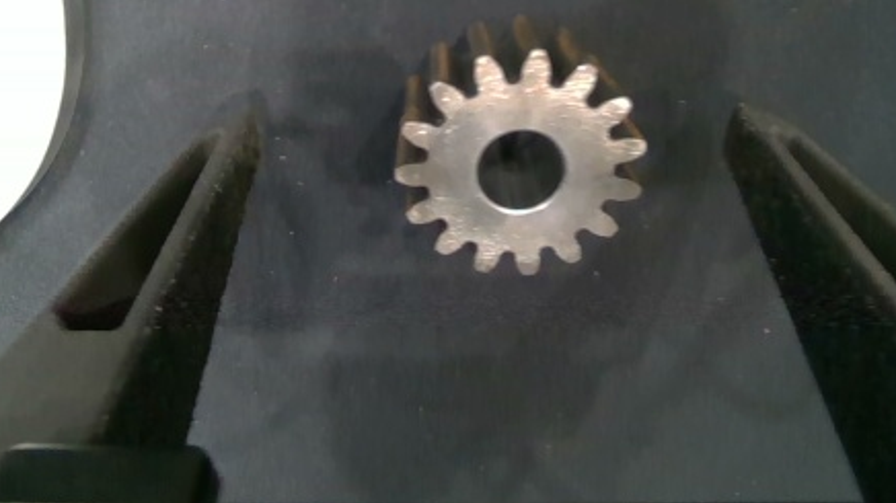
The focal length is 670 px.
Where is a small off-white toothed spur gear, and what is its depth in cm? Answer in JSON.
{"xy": [518, 173], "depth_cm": 12.8}
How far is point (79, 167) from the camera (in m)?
0.140
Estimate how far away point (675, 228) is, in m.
0.146
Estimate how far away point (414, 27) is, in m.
0.128
